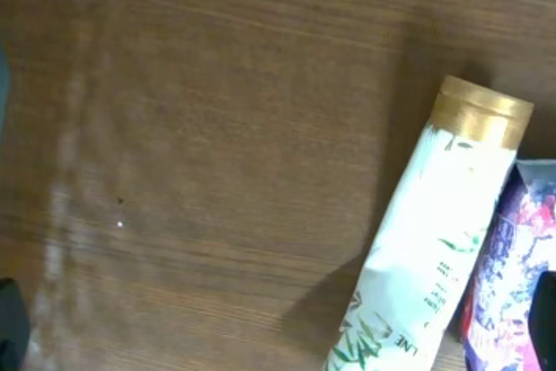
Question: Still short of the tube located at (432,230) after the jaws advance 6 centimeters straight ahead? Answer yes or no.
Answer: yes

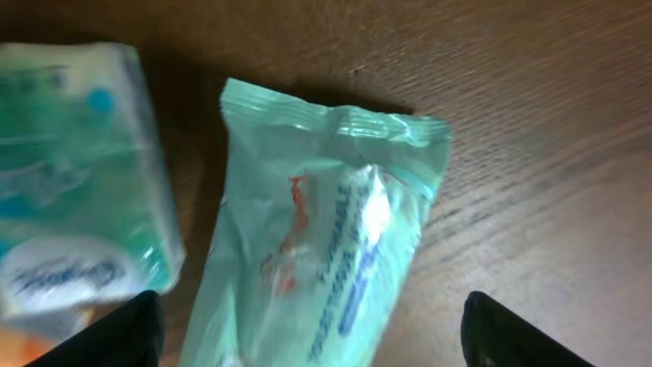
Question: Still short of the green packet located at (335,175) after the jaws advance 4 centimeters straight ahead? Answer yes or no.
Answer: no

